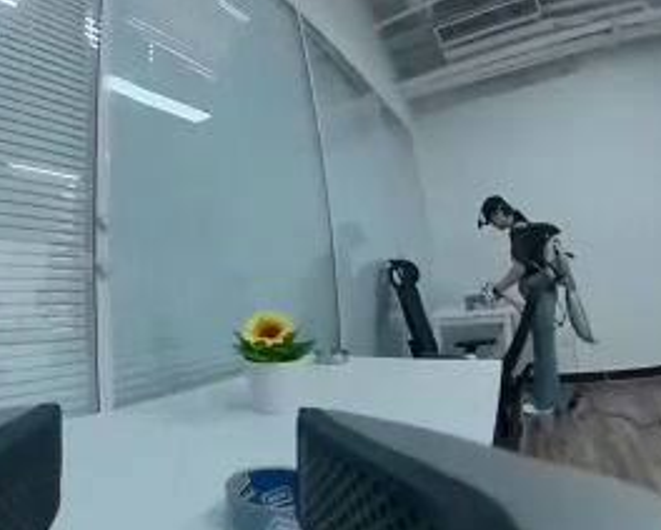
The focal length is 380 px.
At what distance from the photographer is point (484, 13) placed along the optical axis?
291.6 centimetres

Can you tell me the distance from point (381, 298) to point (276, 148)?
120.6 cm

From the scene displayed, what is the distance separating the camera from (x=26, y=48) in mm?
494

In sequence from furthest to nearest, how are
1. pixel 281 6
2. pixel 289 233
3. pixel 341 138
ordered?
1. pixel 341 138
2. pixel 281 6
3. pixel 289 233

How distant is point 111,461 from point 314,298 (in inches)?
41.65

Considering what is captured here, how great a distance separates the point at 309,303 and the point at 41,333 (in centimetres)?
98.2

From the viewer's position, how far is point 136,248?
0.71m

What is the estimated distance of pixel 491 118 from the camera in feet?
11.63

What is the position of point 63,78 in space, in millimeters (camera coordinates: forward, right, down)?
(572, -515, -387)

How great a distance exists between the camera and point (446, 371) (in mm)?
1037

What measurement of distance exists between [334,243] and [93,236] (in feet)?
3.71

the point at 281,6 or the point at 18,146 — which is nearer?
the point at 18,146

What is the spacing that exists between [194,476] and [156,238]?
20.83 inches

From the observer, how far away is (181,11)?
92.8 cm

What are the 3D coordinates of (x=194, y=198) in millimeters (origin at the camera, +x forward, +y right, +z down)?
(897, -335, -167)

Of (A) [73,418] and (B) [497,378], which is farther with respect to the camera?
(B) [497,378]

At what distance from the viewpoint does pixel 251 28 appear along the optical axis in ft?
4.24

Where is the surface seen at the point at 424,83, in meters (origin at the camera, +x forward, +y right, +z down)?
(3.442, 0.946, -1.622)

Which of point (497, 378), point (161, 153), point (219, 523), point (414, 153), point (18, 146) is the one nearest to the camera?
point (219, 523)

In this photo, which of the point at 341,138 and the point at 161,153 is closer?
the point at 161,153

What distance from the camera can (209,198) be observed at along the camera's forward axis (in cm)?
95.4

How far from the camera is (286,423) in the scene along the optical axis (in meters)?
0.64

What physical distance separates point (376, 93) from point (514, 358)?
2081 mm
